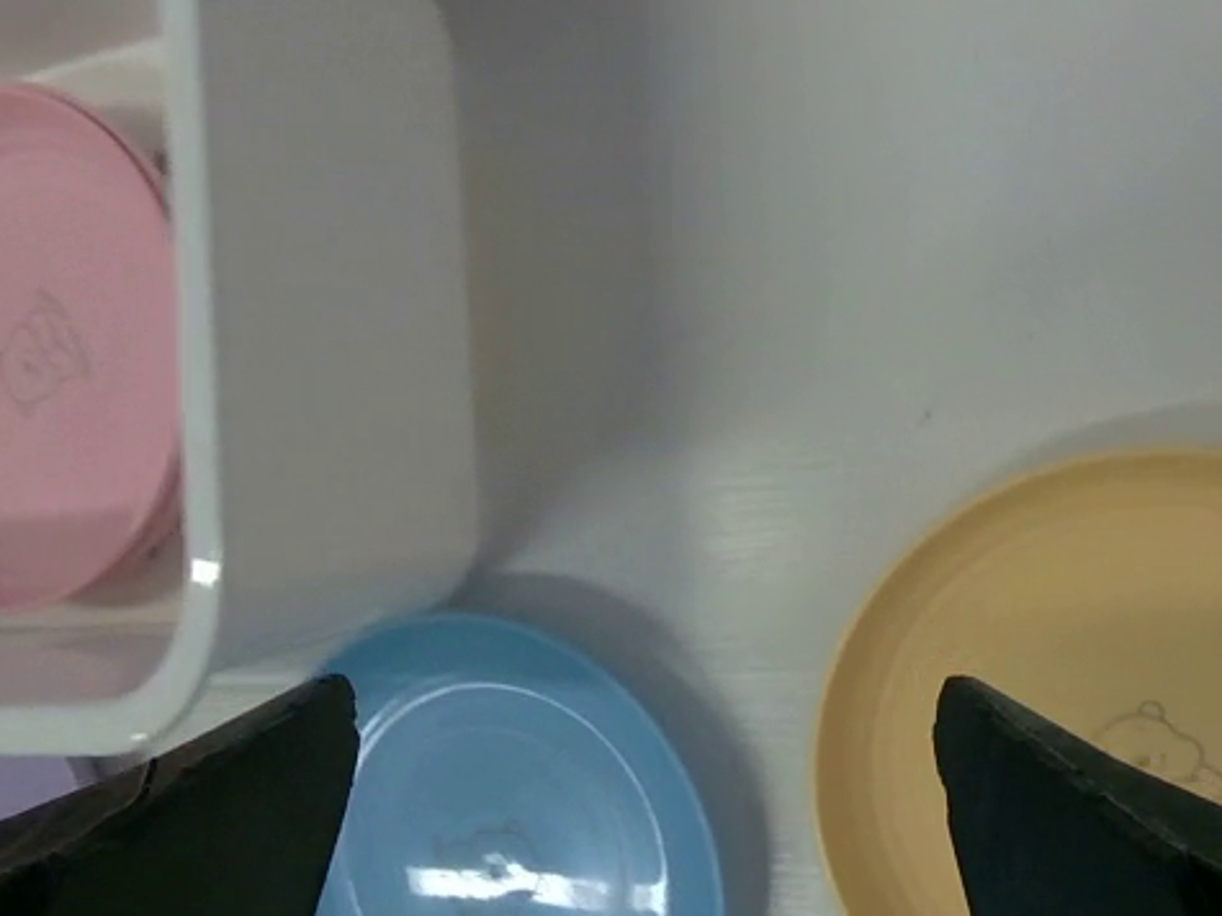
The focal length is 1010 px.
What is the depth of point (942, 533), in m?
0.304
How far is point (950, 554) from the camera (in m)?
0.309
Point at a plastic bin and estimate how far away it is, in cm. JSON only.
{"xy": [291, 75], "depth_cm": 25.3}
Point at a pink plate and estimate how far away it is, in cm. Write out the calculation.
Position in the image: (6, 394)
Edges: (6, 86), (6, 608)
Size in the image = 608 − 86 = 522 px
Physical size ≈ 19.5 cm
Distance = focal length × physical size ÷ size in the image = 1010 × 19.5 ÷ 522 = 37.7 cm
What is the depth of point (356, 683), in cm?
38.6
